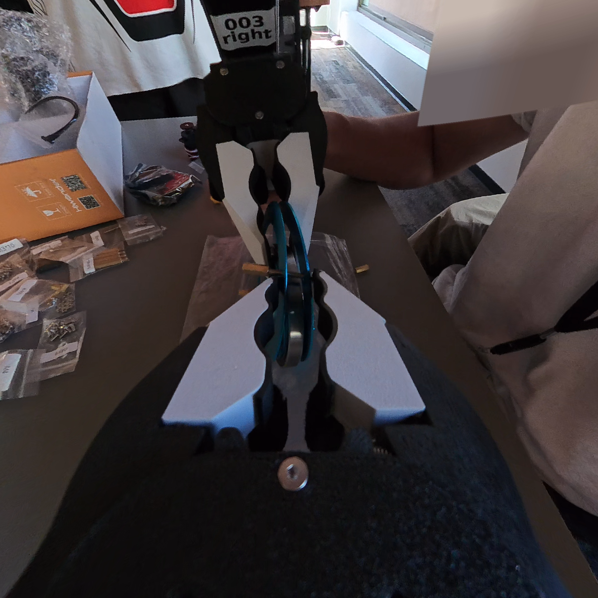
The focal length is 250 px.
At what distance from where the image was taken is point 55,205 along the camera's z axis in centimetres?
29.3

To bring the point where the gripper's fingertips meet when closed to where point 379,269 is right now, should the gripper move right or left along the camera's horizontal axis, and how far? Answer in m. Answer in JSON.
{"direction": "right", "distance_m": 0.091}

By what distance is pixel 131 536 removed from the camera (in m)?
0.042

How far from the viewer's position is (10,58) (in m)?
0.361

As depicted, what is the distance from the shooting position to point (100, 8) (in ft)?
1.683

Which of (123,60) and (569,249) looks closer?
(569,249)

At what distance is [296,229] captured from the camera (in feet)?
0.496

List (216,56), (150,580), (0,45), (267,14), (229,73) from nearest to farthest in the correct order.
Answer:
1. (150,580)
2. (267,14)
3. (229,73)
4. (0,45)
5. (216,56)

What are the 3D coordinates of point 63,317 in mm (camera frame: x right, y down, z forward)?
(-235, 18, 250)

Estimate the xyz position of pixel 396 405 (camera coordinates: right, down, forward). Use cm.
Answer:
(2.6, 2.8, 6.7)

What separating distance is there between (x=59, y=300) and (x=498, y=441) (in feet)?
1.367

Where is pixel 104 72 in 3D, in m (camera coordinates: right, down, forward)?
(-0.447, -0.519, 0.575)

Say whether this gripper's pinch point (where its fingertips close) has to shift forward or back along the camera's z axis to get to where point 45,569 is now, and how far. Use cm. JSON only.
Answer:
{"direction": "back", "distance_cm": 11.1}

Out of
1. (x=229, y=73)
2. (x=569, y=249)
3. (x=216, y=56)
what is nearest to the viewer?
(x=229, y=73)

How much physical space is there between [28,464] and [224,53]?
32.5 cm

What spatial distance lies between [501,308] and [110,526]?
1.187ft

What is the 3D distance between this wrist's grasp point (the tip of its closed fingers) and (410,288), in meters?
0.165

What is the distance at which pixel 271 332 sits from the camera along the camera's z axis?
0.353 ft

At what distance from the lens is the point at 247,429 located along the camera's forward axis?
72mm

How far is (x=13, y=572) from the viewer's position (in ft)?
0.490

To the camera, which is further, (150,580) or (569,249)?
(569,249)

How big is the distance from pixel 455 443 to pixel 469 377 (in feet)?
0.629

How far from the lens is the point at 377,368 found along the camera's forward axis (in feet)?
0.254

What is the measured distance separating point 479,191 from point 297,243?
2.068 m

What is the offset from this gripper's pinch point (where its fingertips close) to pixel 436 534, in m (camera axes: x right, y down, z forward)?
(0.023, 0.054, -0.110)

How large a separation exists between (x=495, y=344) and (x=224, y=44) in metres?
0.387
